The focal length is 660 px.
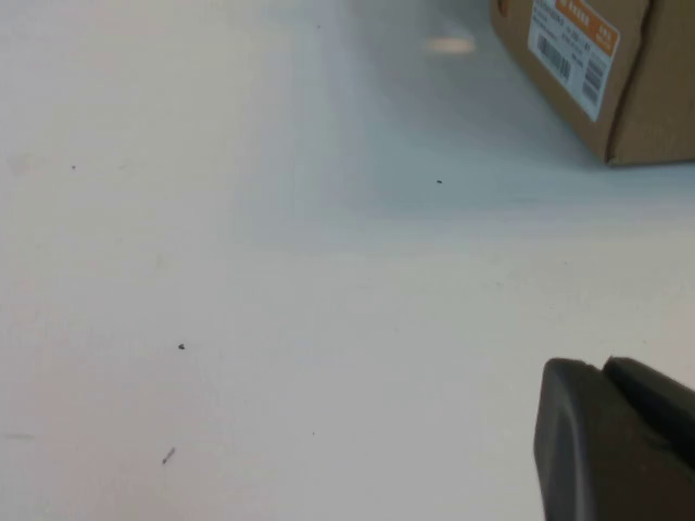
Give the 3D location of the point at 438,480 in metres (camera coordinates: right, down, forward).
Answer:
(0.035, 0.076, 0.246)

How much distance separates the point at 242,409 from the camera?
0.27 meters

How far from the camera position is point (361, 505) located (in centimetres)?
24.0

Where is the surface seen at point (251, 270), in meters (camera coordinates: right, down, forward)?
(-0.047, -0.002, 0.333)

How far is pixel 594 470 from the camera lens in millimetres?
74

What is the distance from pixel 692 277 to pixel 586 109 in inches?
4.92

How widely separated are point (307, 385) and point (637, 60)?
24.0cm

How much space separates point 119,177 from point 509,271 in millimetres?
235

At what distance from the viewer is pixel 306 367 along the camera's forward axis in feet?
0.94

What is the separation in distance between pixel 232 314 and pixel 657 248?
21.6 cm

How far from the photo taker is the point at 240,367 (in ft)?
0.94

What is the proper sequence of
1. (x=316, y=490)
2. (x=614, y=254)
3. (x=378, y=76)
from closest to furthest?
(x=316, y=490) < (x=614, y=254) < (x=378, y=76)

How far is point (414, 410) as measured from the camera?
0.27 m

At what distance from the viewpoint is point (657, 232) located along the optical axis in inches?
13.61

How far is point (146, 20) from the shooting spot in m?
0.56

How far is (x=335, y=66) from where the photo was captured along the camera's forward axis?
1.604ft

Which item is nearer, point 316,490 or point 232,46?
point 316,490

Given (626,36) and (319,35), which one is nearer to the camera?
(626,36)

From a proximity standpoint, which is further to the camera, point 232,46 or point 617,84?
point 232,46

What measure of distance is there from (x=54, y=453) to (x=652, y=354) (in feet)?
0.82

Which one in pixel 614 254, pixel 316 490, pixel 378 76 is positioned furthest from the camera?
pixel 378 76

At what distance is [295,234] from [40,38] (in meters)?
0.34

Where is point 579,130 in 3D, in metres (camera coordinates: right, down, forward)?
(0.144, -0.089, 0.407)
